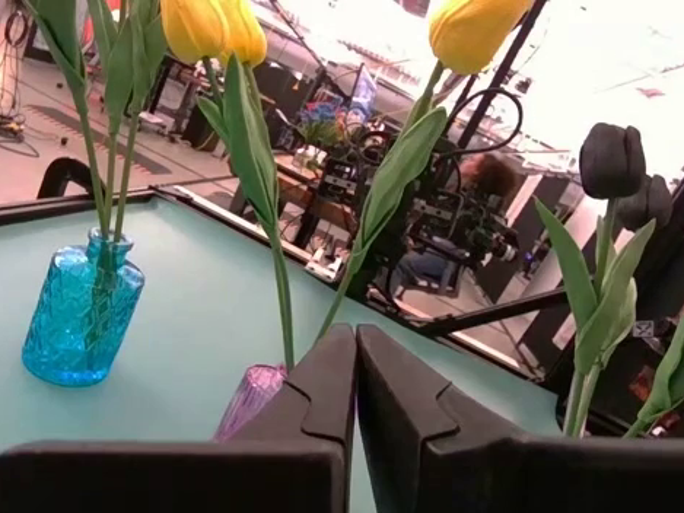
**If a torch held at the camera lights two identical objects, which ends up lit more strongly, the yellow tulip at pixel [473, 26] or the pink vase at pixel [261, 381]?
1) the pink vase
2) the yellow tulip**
2

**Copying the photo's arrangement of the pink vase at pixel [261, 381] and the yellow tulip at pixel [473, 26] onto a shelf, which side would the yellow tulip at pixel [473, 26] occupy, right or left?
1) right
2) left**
1

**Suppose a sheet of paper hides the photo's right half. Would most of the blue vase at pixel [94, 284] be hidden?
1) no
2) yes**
1

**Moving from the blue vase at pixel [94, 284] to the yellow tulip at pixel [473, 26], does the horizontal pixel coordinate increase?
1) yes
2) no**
1

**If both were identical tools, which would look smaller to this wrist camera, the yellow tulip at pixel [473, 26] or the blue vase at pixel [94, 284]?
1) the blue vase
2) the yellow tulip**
1

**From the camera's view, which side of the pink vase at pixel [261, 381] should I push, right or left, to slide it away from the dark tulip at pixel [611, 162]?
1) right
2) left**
1

